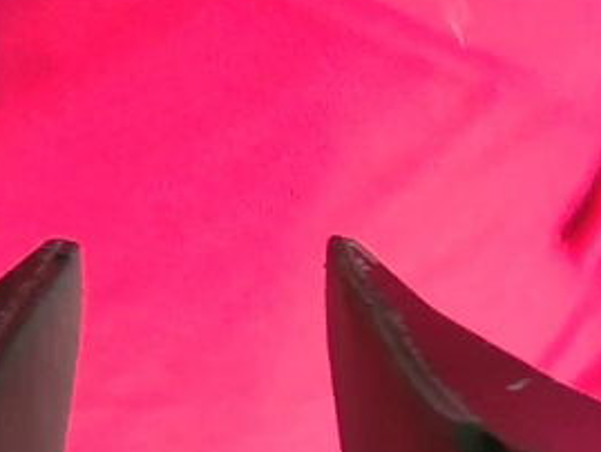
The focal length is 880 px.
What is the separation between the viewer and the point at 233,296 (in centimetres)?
24.6

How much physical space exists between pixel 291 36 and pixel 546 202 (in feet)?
0.572

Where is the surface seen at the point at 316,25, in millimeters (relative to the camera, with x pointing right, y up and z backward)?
(3, 47, -204)

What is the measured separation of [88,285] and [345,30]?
87 millimetres

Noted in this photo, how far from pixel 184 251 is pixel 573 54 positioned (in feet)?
0.486

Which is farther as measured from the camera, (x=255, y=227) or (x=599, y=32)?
(x=599, y=32)

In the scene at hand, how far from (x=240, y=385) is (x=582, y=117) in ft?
0.505

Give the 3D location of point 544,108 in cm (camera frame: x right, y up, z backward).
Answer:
(8.0, 4.0, -29.9)

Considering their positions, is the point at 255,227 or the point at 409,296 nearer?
the point at 409,296

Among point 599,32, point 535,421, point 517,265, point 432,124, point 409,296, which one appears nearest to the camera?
point 535,421

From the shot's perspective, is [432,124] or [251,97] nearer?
[251,97]

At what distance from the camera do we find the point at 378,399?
0.105 m

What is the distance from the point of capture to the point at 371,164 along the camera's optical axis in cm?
25.3

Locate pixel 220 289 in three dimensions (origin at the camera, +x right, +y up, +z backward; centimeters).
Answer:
(-2.2, -1.7, -24.0)

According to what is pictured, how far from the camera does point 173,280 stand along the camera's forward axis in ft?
0.736

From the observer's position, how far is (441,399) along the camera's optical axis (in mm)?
85

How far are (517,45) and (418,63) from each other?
0.138 feet

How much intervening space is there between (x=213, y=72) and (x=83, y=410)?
99mm

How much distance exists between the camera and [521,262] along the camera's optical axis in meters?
0.362

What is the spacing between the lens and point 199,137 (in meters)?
0.201

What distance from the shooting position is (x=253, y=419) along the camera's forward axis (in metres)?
0.291

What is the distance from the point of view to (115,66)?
173mm

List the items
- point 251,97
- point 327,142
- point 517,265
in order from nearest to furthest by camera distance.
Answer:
1. point 251,97
2. point 327,142
3. point 517,265
